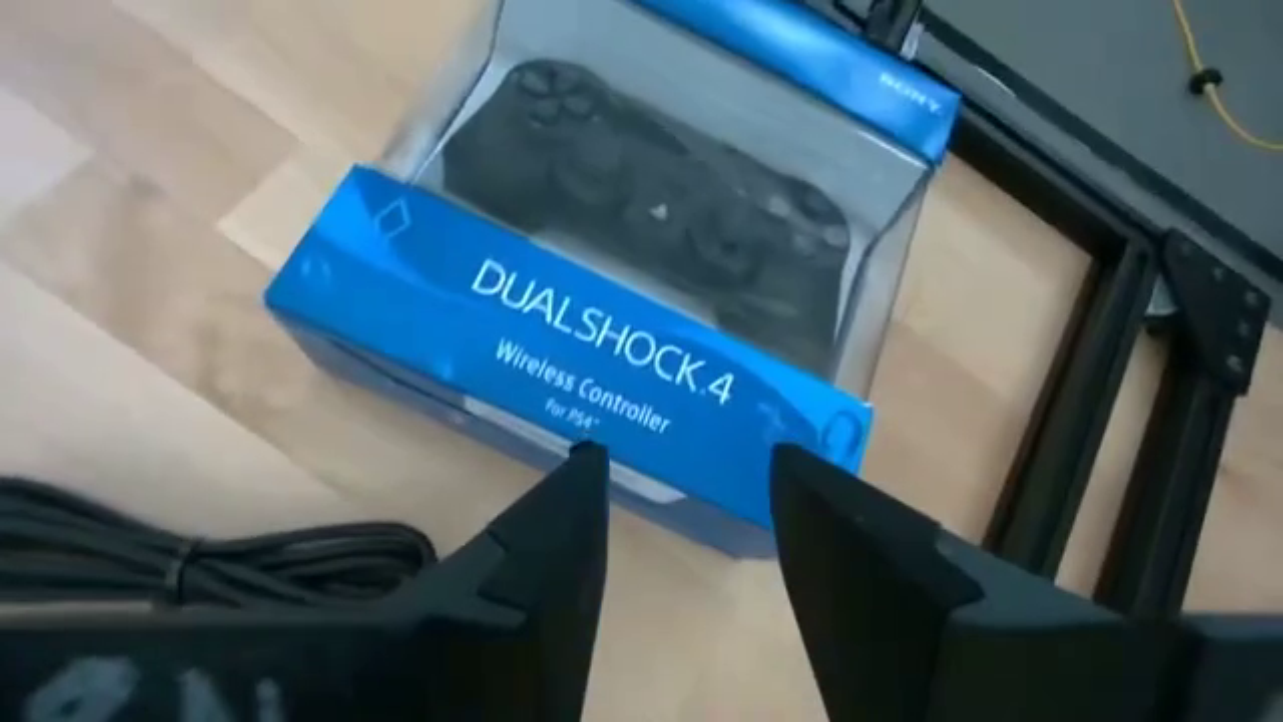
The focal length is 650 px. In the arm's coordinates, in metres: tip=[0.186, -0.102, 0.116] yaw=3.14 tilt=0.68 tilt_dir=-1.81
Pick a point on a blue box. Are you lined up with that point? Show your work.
Blue box: pixel (466, 321)
Where the gripper would land if lowered straight down: (601, 518)
Error right in the picture ~ -0.047 m
Error up in the picture ~ 0.049 m
Picture right, in the arm's axes = (cos(yaw), sin(yaw)) = (cos(3.14), sin(3.14)) = (-1.000, 0.002)
Picture up, in the arm's axes = (-sin(yaw), cos(yaw)) = (-0.002, -1.000)
Move = error right * picture right + error up * picture up = -0.047 * (-1.000, 0.002) + 0.049 * (-0.002, -1.000) = (0.047, -0.049) m
New position = tip + move = (0.186, -0.102) + (0.047, -0.049) = (0.233, -0.151) m
Length of the move = sqrt(0.047**2 + (-0.049)**2) = 0.068 m
Lined up (within 0.02 m)? 0.068 >= 0.02, so no
